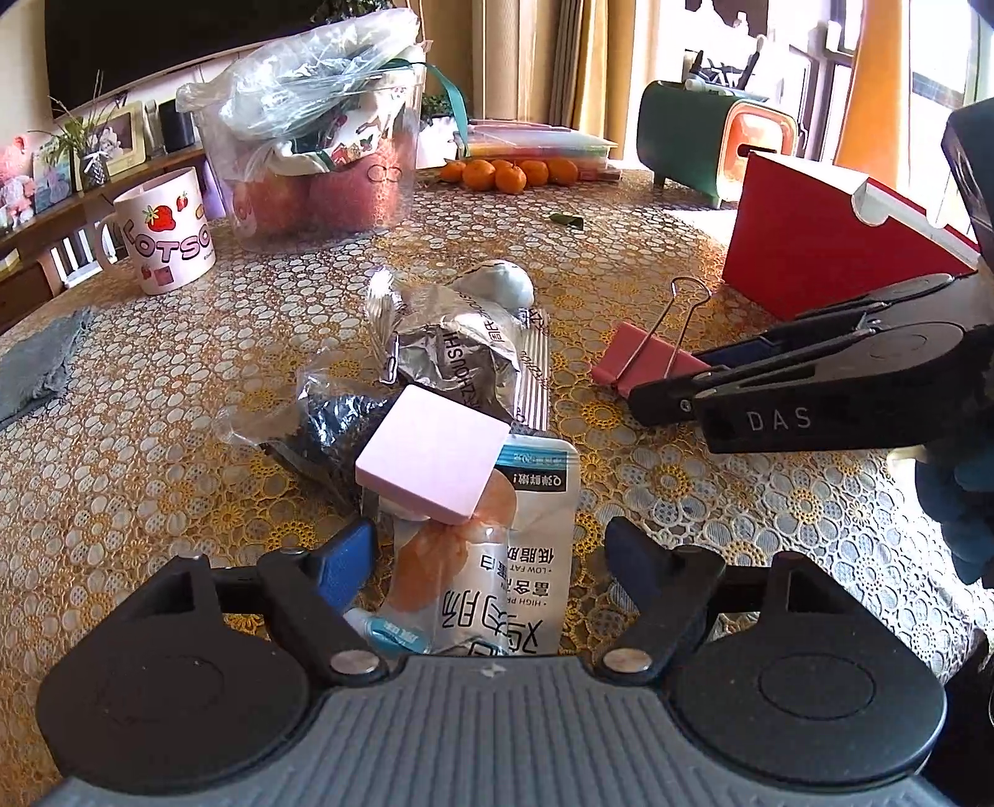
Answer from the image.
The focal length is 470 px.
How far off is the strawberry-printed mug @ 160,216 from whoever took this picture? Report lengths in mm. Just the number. 281
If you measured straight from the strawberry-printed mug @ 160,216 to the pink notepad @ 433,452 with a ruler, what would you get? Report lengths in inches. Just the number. 12.9
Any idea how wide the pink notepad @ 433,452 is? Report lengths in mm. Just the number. 41
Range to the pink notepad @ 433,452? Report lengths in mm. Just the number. 155
